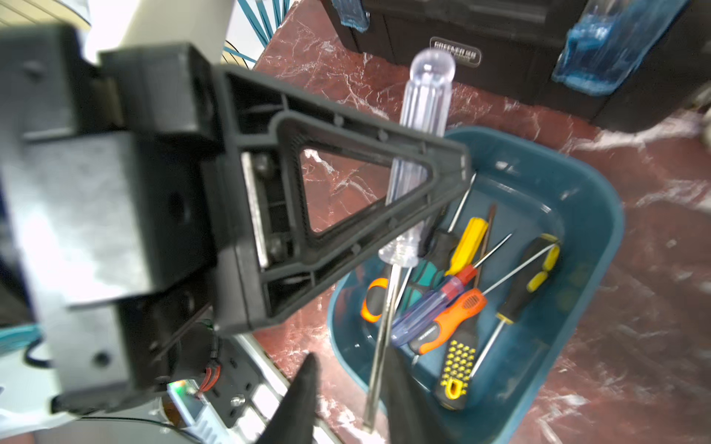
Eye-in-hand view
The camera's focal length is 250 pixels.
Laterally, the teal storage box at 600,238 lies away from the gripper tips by 192 mm right.
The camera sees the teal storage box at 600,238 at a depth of 192 mm.
